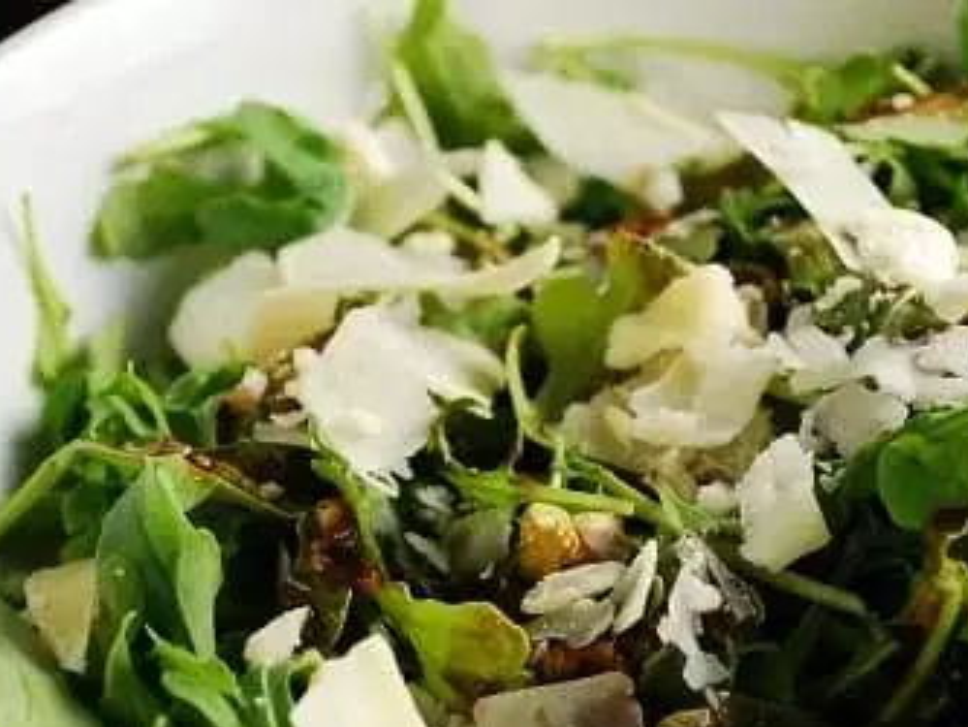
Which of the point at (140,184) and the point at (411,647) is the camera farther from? The point at (140,184).
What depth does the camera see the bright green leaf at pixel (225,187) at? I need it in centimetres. 68.1 centimeters.
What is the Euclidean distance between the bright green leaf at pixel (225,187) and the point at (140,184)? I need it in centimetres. 1.7 centimeters.
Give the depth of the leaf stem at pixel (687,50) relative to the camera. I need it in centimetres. 71.7 centimeters.
